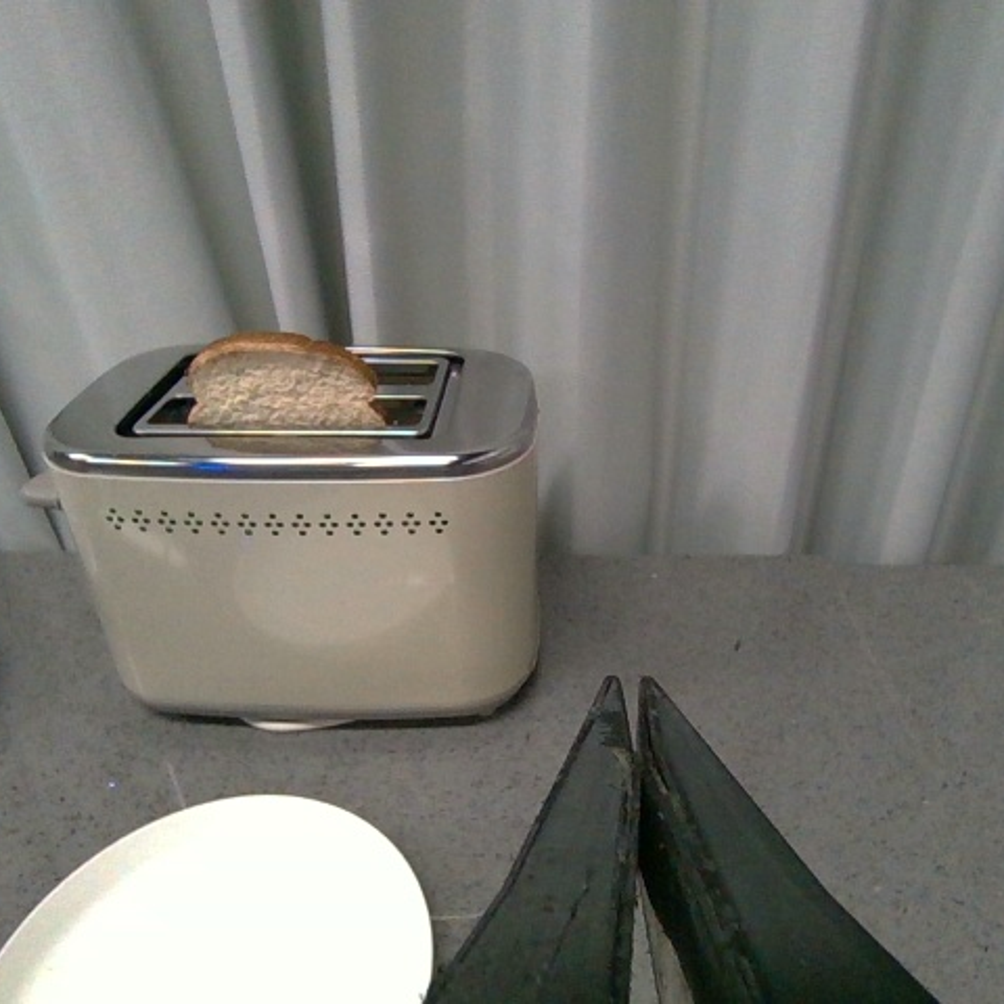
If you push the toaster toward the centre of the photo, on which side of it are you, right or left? left
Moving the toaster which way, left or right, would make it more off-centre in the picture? left
